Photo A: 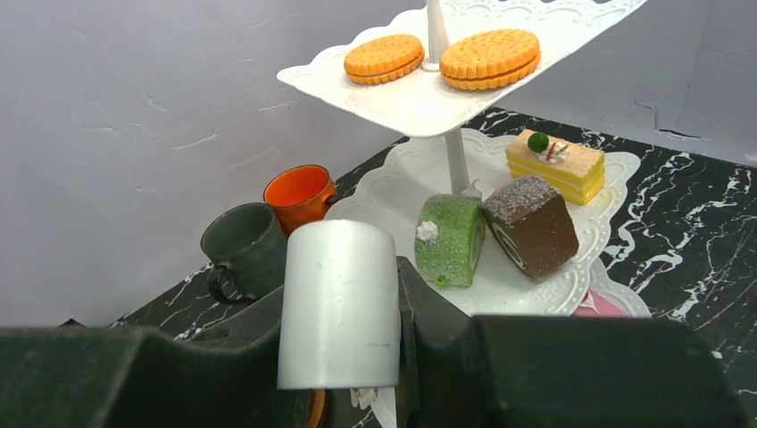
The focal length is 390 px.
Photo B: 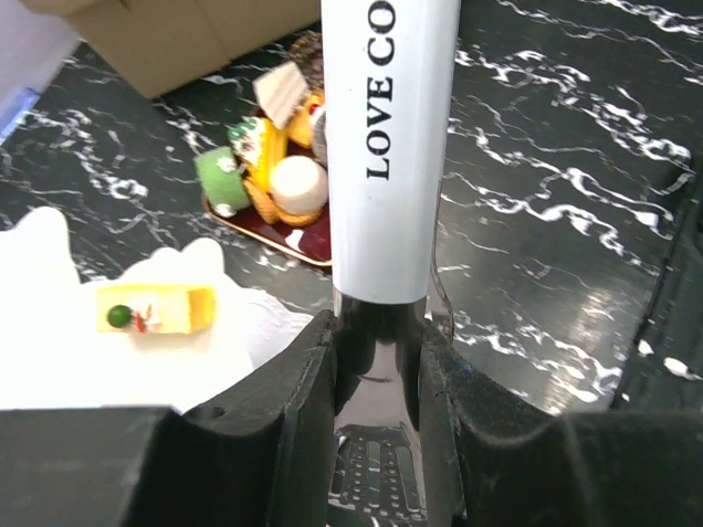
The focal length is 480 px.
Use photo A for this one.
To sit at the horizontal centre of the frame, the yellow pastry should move left.
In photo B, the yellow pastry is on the left.
